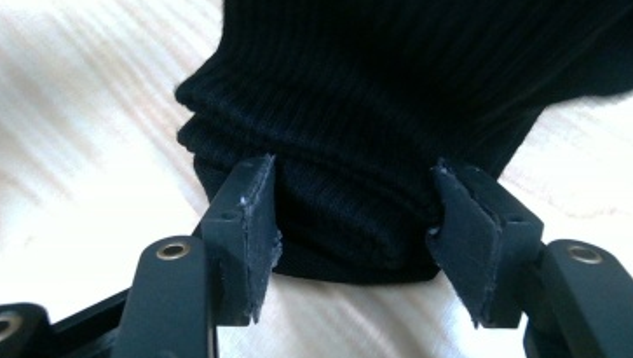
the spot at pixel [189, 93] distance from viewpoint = 8.7cm.
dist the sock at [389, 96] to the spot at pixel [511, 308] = 4.5cm.
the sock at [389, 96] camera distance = 7.7cm.
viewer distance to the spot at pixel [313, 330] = 9.8cm.
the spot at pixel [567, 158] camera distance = 11.9cm.
